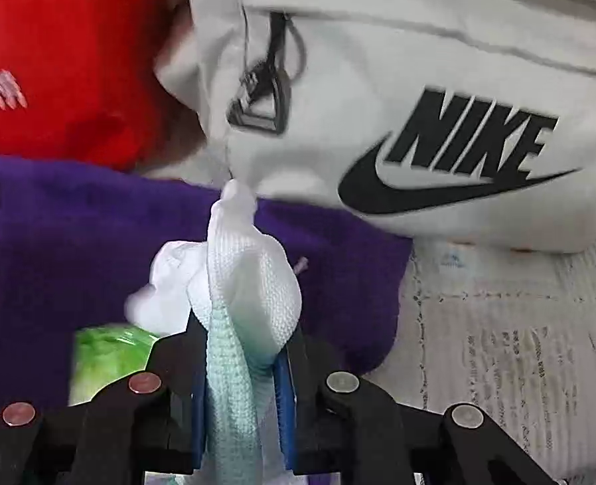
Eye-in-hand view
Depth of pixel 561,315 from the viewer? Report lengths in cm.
Approx. 22.4 centimeters
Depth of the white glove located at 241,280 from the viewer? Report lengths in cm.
Approx. 10.3 centimeters
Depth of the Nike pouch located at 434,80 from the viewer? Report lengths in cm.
Approx. 17.7 centimeters
